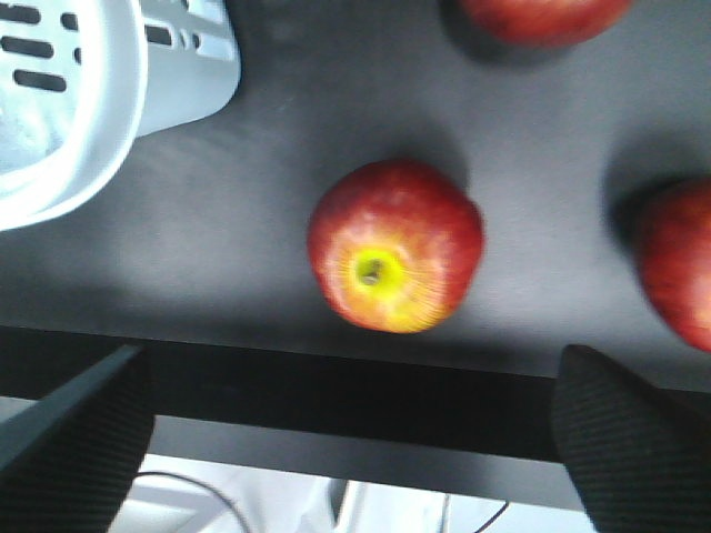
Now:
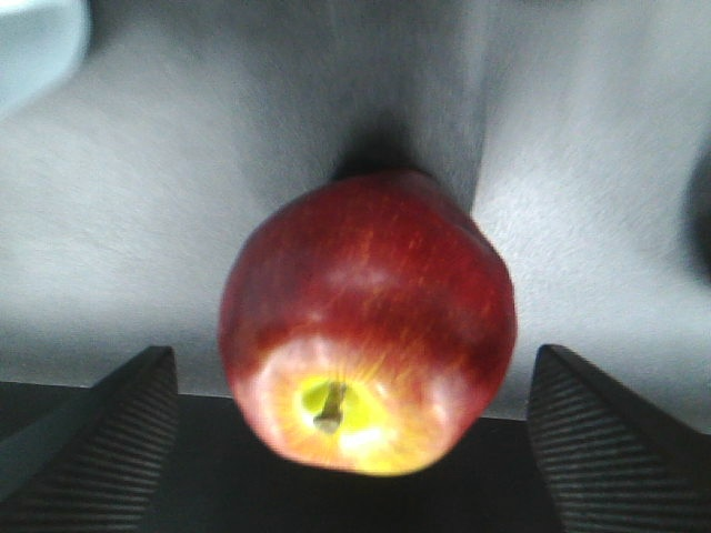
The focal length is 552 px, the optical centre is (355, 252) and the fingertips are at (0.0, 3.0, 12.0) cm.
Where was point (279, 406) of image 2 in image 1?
[342, 271]
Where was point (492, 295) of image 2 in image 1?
[466, 207]
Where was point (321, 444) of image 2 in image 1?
[365, 300]
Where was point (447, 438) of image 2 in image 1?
[440, 288]
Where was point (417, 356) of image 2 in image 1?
[421, 229]
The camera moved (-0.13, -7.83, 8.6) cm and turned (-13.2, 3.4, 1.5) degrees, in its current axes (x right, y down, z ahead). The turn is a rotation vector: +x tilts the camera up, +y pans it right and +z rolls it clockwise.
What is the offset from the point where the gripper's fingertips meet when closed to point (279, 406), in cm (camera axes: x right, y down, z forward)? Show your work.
Same point in image 1: (342, 271)
Lens distortion: small
Without the rotation = (342, 271) rotated by (13.2, -3.4, -1.5) degrees = (307, 143)
Parallax in y = 143 − 406 = -263 px
Pixels from centre = 143 − 252 = -109 px
Depth = (focal length × move down − pixels from centre × move ahead) / parallax = (552 × (-7.83) − (-109) × 8.6) / (-263) = (-4322.16 − (-937.4)) / (-263) = -3384.76 / (-263) = 12.9 cm
Right of the camera = (x − centre x) × depth / focal length = (279 − 355) × 12.9 / 552 = -1.8 cm
Down from the camera = (y − centre y) × depth / focal length = (406 − 252) × 12.9 / 552 = 3.6 cm
Offset = (right, down, depth) − fingertips = (-1.8, 3.6, 12.9) − (0.0, 3.0, 12.0) = (-1.8, 0.6, 0.9) cm
If I closed now, would that point be between the fingertips? maybe
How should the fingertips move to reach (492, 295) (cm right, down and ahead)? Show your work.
Same point in image 1: (466, 207)
Lens distortion: small
Without the rotation = (466, 207) rotated by (13.2, -3.4, -1.5) degrees = (434, 73)
Parallax in y = 73 − 295 = -222 px
Pixels from centre = 73 − 252 = -179 px
Depth = (focal length × move down − pixels from centre × move ahead) / parallax = (552 × (-7.83) − (-179) × 8.6) / (-222) = (-4322.16 − (-1539.4)) / (-222) = -2782.76 / (-222) = 12.5 cm
Right of the camera = (x − centre x) × depth / focal length = (492 − 355) × 12.5 / 552 = 3.1 cm
Down from the camera = (y − centre y) × depth / focal length = (295 − 252) × 12.5 / 552 = 1.0 cm
Offset = (right, down, depth) − fingertips = (3.1, 1.0, 12.5) − (0.0, 3.0, 12.0) = (3.1, -2.0, 0.5) cm
If I closed now, would that point be between the fingertips? no
